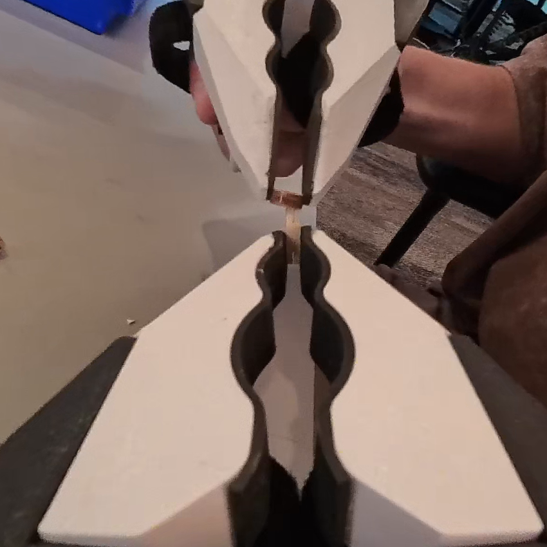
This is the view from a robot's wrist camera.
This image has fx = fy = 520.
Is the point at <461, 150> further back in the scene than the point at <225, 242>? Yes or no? yes
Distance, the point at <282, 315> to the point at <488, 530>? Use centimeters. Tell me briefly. approx 23 cm
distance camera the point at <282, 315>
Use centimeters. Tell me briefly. Somewhere near 29 cm.
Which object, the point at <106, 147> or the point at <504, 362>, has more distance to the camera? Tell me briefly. My answer is the point at <106, 147>.
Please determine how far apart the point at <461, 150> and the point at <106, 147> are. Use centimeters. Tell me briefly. That's roughly 25 cm.
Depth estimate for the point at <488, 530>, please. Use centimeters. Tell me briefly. Approximately 6 cm.
